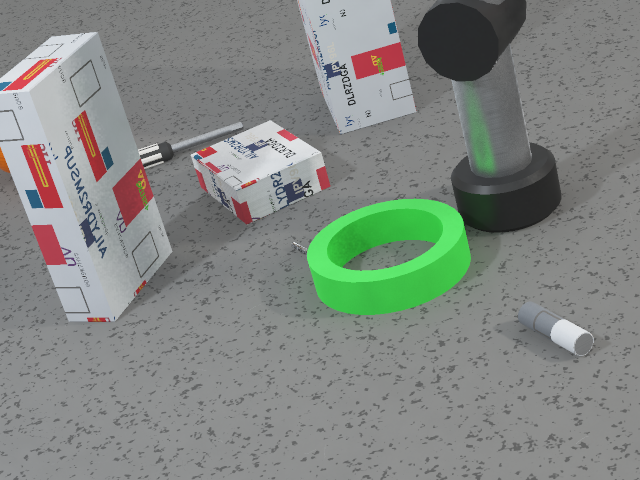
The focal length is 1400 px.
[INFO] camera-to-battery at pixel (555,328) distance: 30.5 inches
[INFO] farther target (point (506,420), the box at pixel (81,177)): the box at pixel (81,177)
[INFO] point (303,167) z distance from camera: 39.9 inches
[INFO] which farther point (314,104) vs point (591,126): point (314,104)
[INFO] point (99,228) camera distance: 36.1 inches
